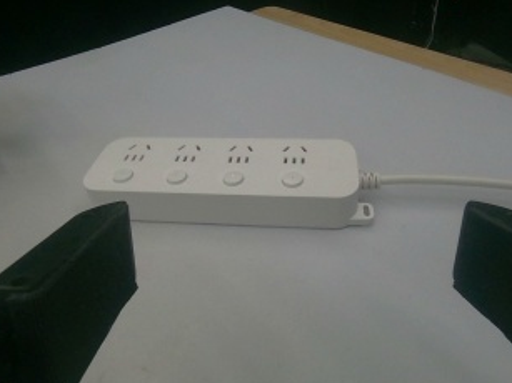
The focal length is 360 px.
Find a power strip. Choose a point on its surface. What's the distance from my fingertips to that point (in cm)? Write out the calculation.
Where the fingertips would meet: at (283, 214), depth ≈ 11.2 cm
Power strip: at (266, 182), depth ≈ 25.3 cm
Ahead = object depth − fingertip depth = 25.3 − 11.2 = 14.1 cm
Right of the fingertips ≈ -0.1 cm
Down from the fingertips ≈ -1.4 cm
Straight-line distance = √(ahead² + right² + down²) = √(14.1² + (-0.1)² + (-1.4)²) = 14.2 cm
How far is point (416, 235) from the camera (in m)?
0.250
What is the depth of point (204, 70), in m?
0.470
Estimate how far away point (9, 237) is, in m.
0.275
